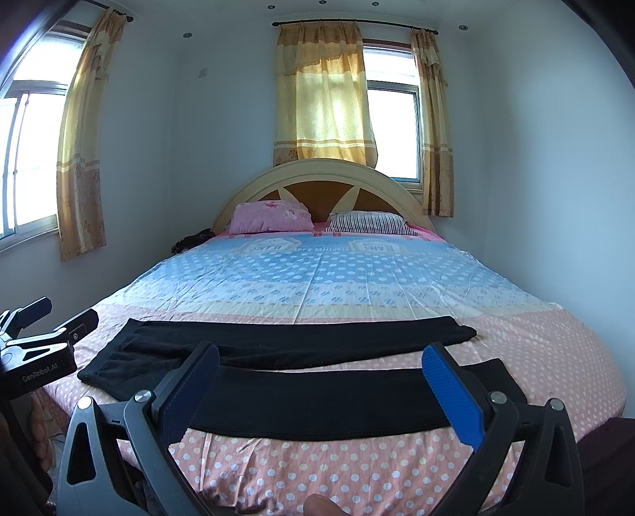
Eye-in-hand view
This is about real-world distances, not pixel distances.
Between the spot at pixel <245, 114> and the spot at pixel <186, 159>, the distance is 2.3 feet.
Measured point to point, the spot at pixel <368, 109> and the spot at pixel <376, 165> are 1.7 feet apart.
Looking at the spot at pixel <368, 109> and the spot at pixel <122, 297>, the one further back is the spot at pixel <368, 109>.
The estimated depth of the spot at pixel <352, 220> from the camera is 5.6 feet.
Relative to the camera, the spot at pixel <340, 151> sits at a depth of 6.2 feet.
